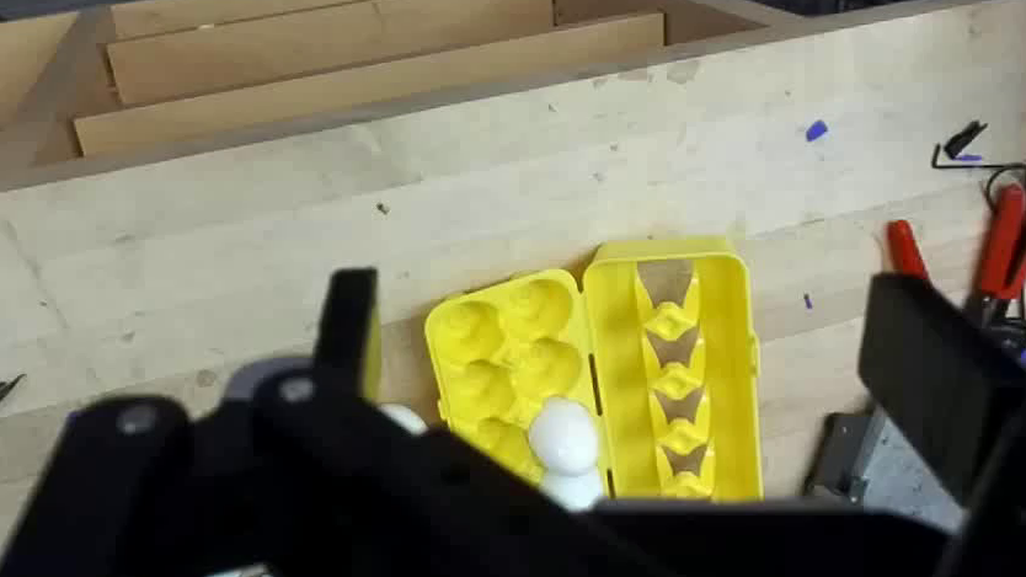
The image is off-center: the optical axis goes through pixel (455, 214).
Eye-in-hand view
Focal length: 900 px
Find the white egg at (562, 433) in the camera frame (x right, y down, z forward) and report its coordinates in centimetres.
(7.1, 14.5, 59.6)
